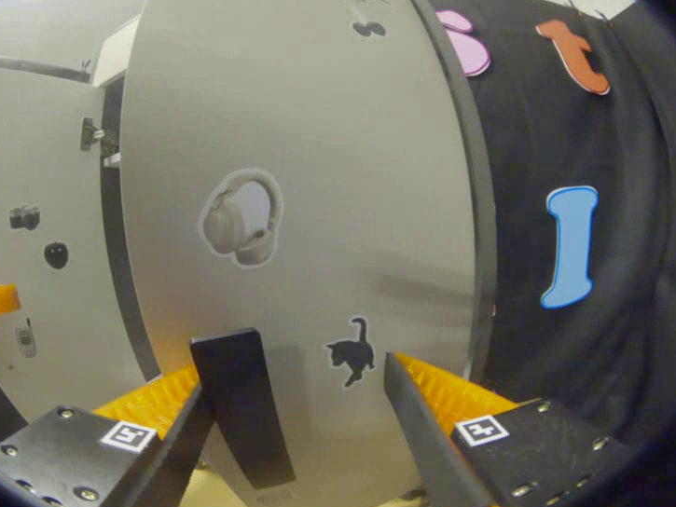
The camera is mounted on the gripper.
(1) Roughly how far is the point at (493, 105) from the point at (536, 295) in the actual scene?
Options: 45.5 cm | 24.4 cm
Solution: 45.5 cm
(2) What is the direct line distance between the point at (122, 325) and the point at (280, 439)?
Options: 38.8 cm | 11.5 cm | 25.9 cm | 17.3 cm
Solution: 38.8 cm
(3) how far the point at (95, 152) from the point at (296, 102)
Options: 23.2 cm | 40.0 cm
Solution: 40.0 cm
(4) Please tell me whether the point at (513, 409) or the point at (296, 102) is farther from the camera.
Options: the point at (296, 102) | the point at (513, 409)
Solution: the point at (296, 102)
(5) Find the depth of the point at (122, 325).
Options: 76.8 cm | 17.4 cm | 36.6 cm | 161.4 cm
Solution: 36.6 cm
